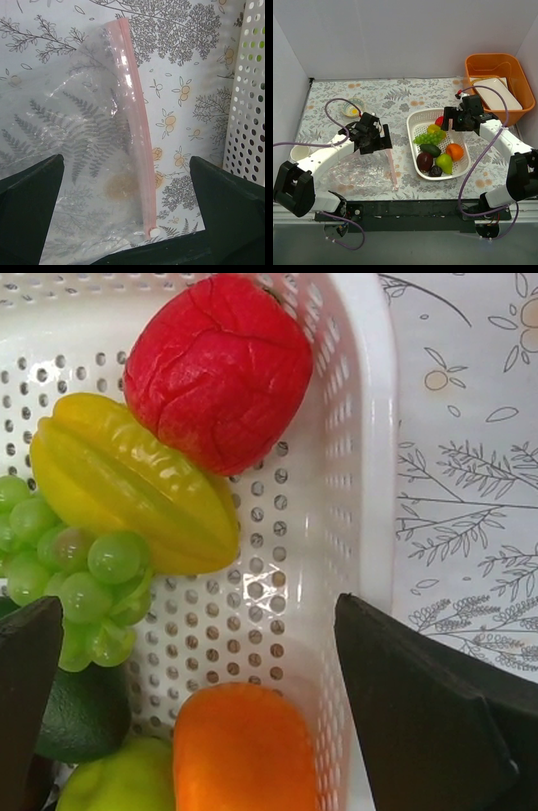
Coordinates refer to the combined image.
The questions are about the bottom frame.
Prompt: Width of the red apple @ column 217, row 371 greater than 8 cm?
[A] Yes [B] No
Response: [B]

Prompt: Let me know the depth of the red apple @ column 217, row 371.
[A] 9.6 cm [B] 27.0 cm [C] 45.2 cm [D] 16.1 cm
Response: [D]

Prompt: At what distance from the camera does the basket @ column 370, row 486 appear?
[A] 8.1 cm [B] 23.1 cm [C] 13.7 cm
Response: [C]

